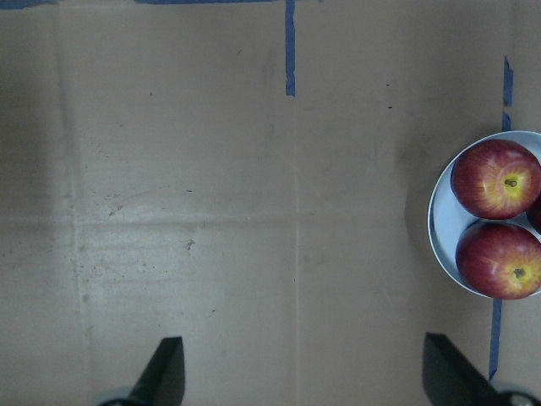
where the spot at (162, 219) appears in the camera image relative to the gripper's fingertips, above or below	Above.
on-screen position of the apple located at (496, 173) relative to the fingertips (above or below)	Above.
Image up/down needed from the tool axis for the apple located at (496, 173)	Up.
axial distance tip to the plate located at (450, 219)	275mm.
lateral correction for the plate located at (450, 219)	Right.
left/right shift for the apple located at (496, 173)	196mm to the right.
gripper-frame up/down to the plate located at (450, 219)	9mm up.
